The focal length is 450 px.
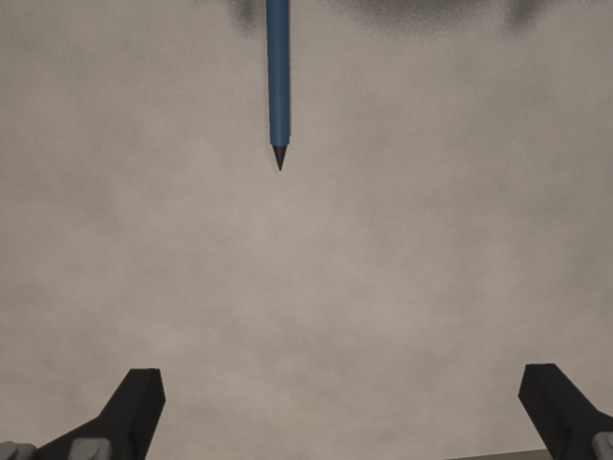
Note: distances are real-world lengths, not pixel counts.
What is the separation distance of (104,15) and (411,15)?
123 mm

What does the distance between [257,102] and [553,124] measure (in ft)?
0.43

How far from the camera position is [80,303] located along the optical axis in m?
0.25

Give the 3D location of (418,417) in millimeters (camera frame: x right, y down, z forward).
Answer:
(73, 122, 295)

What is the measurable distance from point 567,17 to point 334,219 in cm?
12.8

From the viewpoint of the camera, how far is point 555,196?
0.714 feet

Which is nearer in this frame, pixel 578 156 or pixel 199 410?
pixel 578 156

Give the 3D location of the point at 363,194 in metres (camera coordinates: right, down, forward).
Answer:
(0.028, -0.017, 0.218)

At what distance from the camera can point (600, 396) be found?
283 millimetres

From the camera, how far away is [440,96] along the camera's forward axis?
0.20 meters

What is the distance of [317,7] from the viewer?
0.18m

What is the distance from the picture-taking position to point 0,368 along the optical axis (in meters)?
0.28

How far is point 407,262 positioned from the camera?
0.24 meters

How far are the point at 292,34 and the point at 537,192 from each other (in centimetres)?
13.6

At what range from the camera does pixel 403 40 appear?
185mm

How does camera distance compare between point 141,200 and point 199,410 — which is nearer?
point 141,200

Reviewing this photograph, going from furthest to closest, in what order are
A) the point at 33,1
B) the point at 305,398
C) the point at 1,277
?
1. the point at 305,398
2. the point at 1,277
3. the point at 33,1
